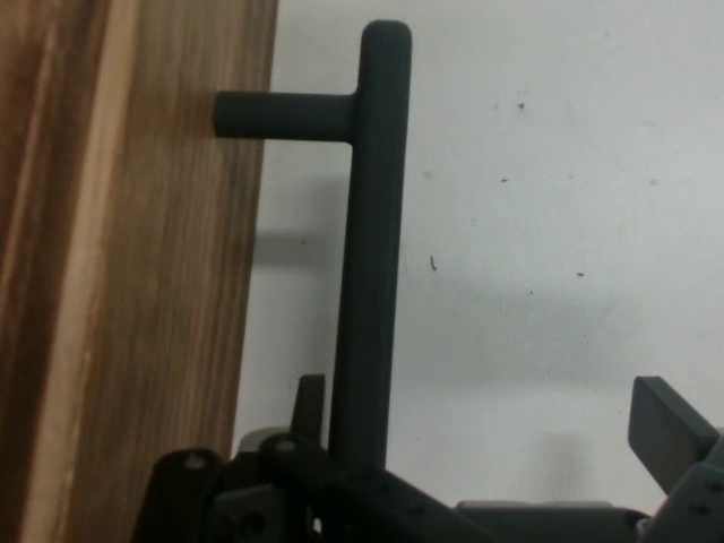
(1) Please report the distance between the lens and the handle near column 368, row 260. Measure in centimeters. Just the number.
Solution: 17.7
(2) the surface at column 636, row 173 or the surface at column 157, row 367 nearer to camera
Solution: surface at column 157, row 367
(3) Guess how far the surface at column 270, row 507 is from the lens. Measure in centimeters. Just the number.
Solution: 12.1
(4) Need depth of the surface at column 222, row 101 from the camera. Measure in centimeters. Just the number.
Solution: 19.5
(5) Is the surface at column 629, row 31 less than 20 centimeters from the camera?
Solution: No
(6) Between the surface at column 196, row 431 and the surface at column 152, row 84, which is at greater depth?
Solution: surface at column 196, row 431
